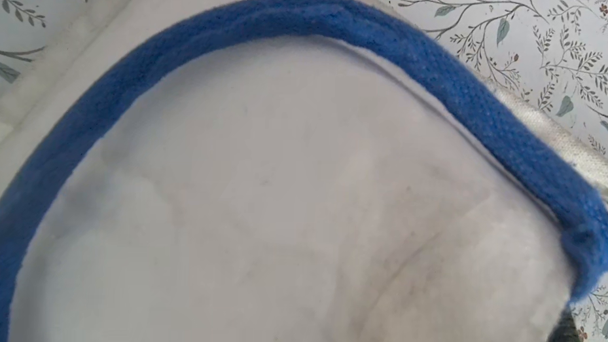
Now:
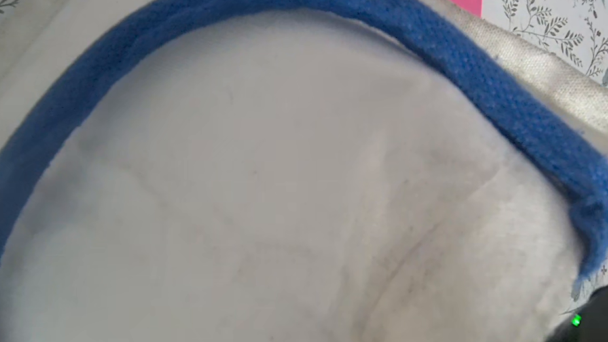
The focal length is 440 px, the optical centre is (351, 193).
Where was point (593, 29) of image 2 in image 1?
out of view
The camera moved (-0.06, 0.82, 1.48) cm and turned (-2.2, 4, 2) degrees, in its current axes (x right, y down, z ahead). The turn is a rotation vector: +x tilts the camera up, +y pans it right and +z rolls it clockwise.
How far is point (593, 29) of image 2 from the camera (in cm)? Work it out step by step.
In image 1: out of view, so can't triangulate
Depth ≈ 54.0 cm
